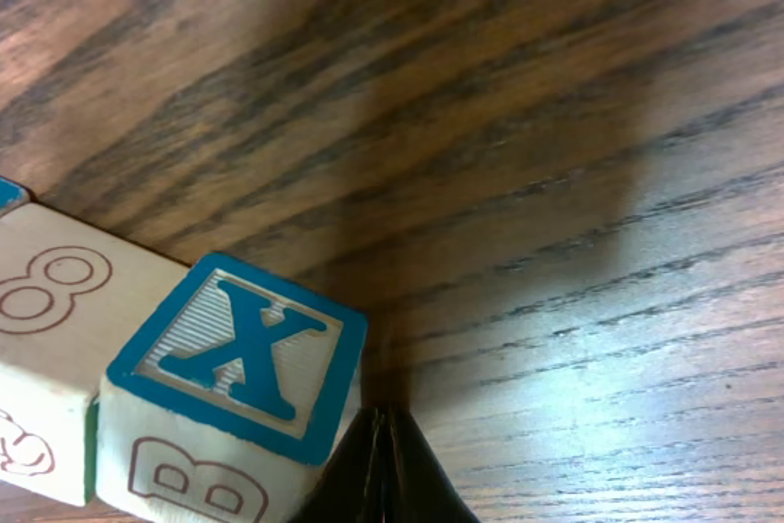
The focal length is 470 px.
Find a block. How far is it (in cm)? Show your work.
Location: (225, 385)
Endpoints: (116, 358), (330, 449)
Apparent span = √((330 − 116)² + (449 − 358)²) = 233 px
Actual span ≈ 3.1 cm
Depth = focal length × actual span / apparent span = 470 × 3.1 / 233 = 6.3 cm
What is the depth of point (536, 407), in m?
0.088
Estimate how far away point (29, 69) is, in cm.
6.8
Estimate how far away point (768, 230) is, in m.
0.063
